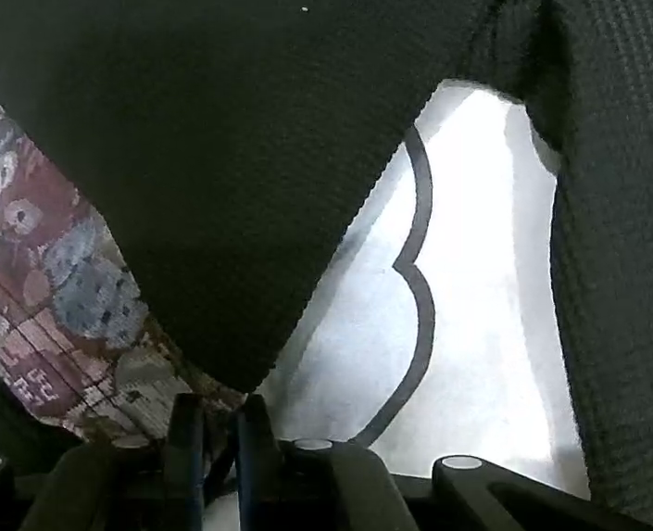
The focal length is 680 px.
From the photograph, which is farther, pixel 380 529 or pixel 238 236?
pixel 238 236

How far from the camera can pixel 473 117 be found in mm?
153

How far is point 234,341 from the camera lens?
0.15 meters

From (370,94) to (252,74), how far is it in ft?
0.09

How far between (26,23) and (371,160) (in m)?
0.11

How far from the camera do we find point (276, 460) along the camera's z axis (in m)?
0.10

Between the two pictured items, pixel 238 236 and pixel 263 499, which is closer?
pixel 263 499

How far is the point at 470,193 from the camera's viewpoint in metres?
0.15

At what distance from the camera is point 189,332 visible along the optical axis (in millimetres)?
151

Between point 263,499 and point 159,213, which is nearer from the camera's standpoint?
point 263,499

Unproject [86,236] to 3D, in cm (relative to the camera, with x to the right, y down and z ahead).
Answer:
(-6.0, -0.7, 16.7)

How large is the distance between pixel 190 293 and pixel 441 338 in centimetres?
5.7

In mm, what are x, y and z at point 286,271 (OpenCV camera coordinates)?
(-8, 1, 143)

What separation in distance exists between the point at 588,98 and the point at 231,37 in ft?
0.26

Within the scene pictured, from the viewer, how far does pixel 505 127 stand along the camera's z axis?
0.494 feet

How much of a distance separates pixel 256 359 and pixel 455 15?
8.5cm

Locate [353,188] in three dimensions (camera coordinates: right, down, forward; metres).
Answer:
(0.006, -0.016, 0.140)

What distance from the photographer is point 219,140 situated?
0.15 meters

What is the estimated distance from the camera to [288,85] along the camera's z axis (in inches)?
5.55

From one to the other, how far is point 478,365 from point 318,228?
0.157 ft

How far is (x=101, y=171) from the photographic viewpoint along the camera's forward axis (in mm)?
162
